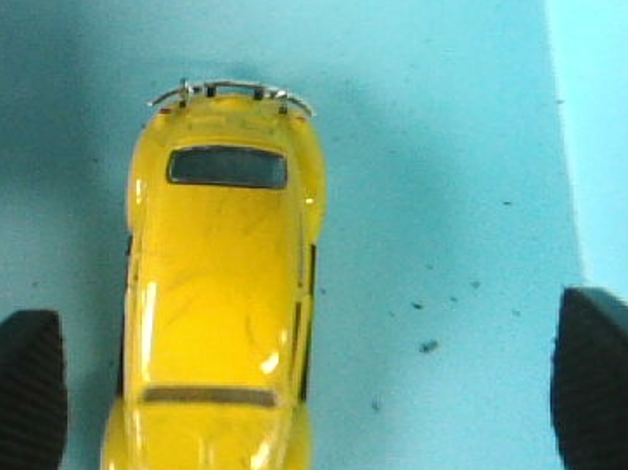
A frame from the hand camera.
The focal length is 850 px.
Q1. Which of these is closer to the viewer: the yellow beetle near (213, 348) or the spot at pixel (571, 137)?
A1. yellow beetle near (213, 348)

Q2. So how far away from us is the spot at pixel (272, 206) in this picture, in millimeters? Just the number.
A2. 189

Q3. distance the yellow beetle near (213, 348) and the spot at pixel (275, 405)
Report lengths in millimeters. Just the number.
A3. 18

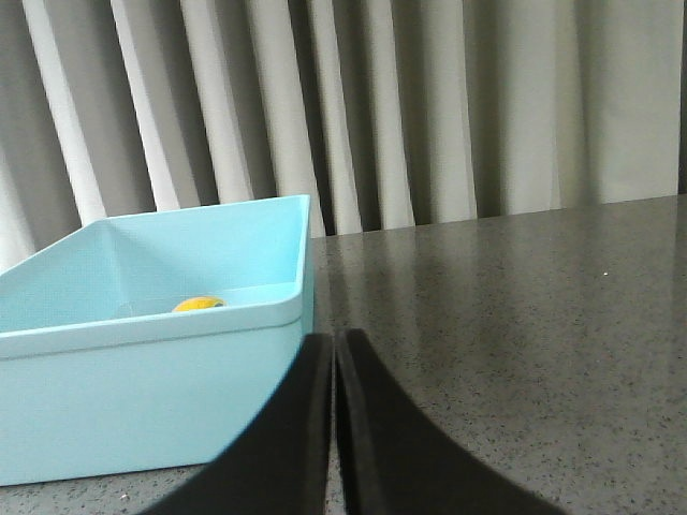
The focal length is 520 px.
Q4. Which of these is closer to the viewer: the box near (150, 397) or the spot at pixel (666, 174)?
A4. box near (150, 397)

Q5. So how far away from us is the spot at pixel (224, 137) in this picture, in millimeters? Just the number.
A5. 741

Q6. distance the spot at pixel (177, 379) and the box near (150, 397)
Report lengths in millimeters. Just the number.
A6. 20

